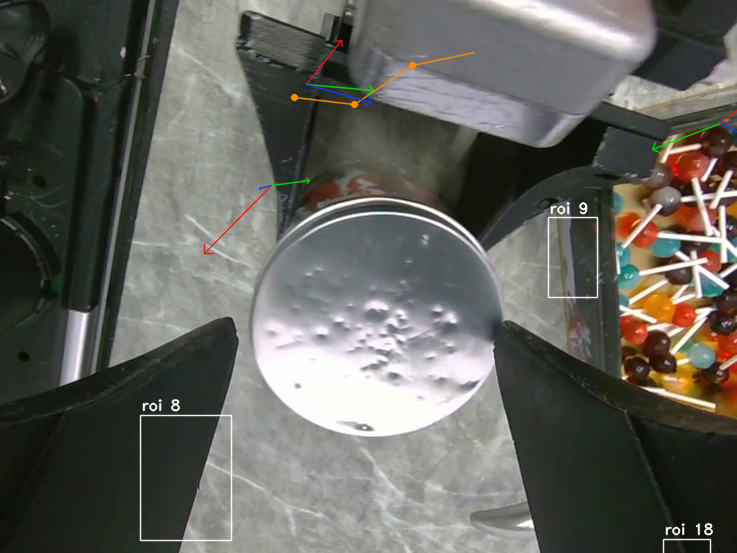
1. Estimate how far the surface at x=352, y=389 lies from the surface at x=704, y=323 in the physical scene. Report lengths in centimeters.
22.5 cm
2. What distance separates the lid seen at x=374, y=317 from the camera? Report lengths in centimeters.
14.4 cm
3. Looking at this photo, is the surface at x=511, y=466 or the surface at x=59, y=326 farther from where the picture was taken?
the surface at x=511, y=466
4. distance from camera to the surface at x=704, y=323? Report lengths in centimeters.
26.0 cm
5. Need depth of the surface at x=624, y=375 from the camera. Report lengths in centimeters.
26.8 cm
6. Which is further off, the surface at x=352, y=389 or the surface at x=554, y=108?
the surface at x=352, y=389
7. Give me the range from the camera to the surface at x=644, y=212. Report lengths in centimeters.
23.5 cm
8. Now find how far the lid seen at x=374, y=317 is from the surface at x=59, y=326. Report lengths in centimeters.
20.0 cm
